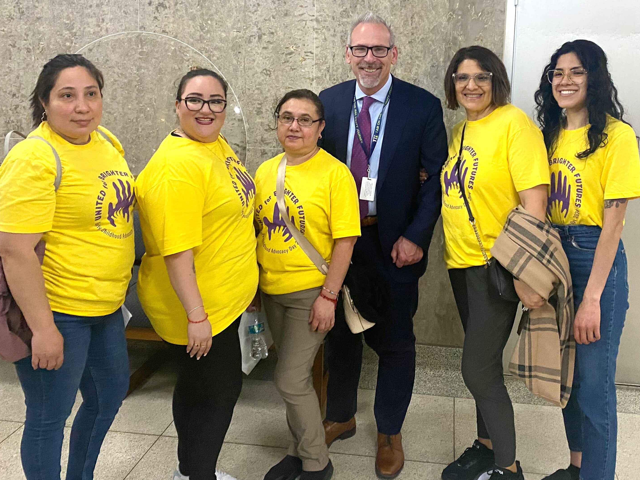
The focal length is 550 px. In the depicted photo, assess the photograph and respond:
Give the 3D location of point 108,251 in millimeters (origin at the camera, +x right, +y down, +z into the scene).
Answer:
(-638, 34, 1646)

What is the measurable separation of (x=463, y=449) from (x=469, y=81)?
1.63 m

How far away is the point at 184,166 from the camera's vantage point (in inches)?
64.1

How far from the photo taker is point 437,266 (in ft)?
10.4

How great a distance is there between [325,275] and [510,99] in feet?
4.85

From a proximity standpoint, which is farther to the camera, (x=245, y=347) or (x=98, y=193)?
(x=245, y=347)

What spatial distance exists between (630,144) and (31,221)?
5.95 feet

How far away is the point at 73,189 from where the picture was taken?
5.04 ft

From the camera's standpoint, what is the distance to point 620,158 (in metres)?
1.78

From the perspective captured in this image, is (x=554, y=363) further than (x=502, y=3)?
No

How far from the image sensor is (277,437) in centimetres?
263

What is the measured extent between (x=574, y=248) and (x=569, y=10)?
149cm

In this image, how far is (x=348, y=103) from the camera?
7.52 feet

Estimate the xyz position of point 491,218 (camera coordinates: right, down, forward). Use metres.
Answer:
(0.61, -0.08, 1.97)

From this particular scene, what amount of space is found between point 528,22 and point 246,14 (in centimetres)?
151

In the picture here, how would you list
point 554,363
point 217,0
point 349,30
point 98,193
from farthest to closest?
point 217,0 → point 349,30 → point 554,363 → point 98,193

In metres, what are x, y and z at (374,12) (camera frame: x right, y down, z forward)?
(0.30, -1.24, 3.00)

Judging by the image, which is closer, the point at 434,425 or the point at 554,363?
the point at 554,363

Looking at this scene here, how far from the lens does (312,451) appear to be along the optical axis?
7.01ft

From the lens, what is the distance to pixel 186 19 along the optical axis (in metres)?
3.16

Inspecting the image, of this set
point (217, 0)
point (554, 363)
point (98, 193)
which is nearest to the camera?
point (98, 193)

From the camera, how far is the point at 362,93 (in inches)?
90.6

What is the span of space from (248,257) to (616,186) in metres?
1.22
